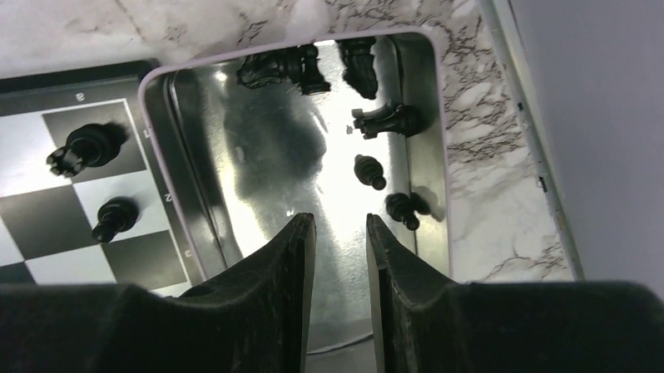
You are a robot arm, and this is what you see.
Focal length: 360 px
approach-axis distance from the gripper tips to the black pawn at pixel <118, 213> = 1.1 cm
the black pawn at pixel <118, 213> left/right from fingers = 10.1 cm left
